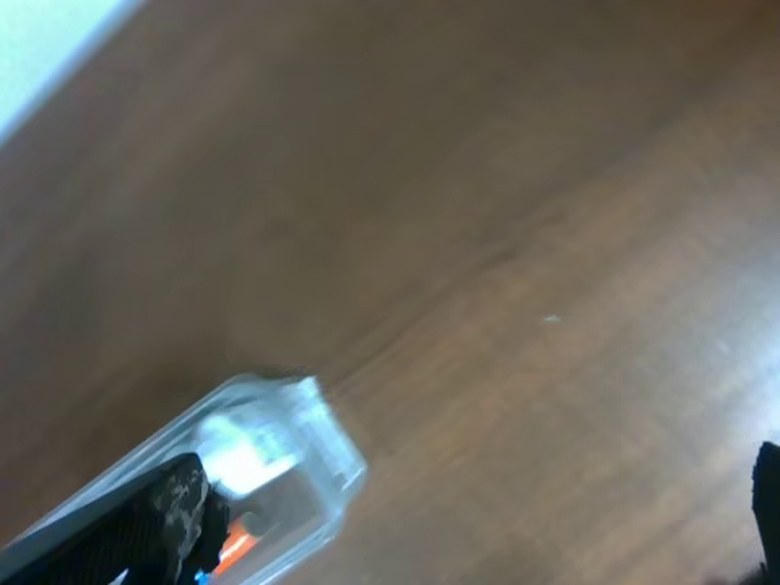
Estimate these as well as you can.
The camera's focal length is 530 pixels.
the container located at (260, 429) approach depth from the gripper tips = 23.8 centimetres
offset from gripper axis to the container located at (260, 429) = left: 14.9 centimetres, down: 18.4 centimetres
